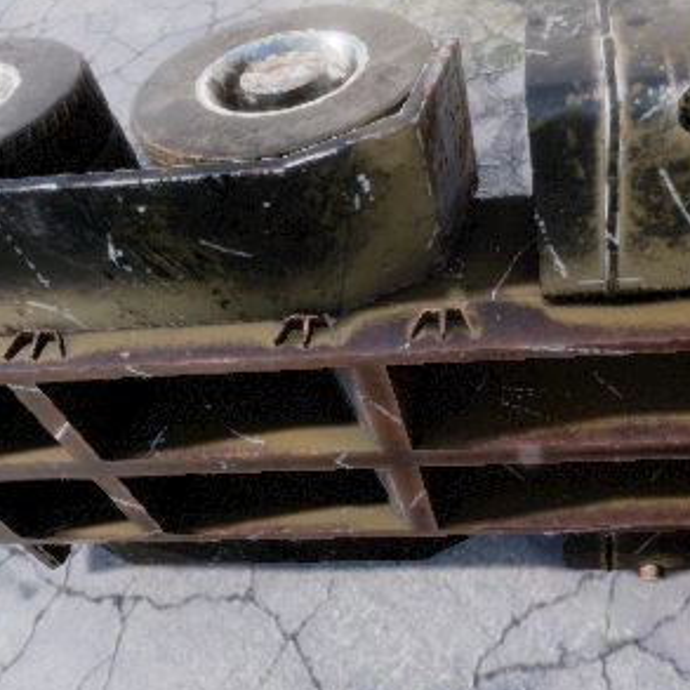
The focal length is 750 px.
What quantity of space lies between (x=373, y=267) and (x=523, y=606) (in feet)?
8.15

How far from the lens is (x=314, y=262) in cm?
292

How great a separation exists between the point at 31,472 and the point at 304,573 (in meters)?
1.76

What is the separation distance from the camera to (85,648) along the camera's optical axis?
5.04 meters

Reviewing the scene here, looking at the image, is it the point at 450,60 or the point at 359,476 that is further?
the point at 359,476

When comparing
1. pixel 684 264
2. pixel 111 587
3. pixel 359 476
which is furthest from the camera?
pixel 111 587

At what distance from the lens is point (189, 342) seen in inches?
127

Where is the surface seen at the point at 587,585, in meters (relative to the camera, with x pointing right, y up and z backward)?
(1.46, -1.44, -4.29)

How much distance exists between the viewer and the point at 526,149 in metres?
6.39

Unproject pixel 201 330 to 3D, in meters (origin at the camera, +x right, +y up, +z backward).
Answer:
(-0.55, 0.05, -3.25)

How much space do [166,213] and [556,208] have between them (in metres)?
1.39

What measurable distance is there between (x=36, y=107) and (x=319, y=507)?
227 centimetres

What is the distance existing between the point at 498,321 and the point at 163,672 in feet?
10.8

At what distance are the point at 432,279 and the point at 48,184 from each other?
1423 millimetres

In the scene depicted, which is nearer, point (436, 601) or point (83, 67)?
point (83, 67)

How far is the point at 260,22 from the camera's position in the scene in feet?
11.9

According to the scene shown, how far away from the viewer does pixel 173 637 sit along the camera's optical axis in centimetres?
491

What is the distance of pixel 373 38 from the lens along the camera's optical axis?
3.28 meters

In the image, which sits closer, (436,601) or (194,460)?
(194,460)

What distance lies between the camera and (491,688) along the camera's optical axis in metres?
4.16

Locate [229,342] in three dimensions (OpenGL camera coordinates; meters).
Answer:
(-0.43, 0.01, -3.16)

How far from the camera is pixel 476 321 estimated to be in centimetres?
289

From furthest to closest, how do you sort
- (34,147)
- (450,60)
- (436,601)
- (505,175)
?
(505,175) → (436,601) → (34,147) → (450,60)
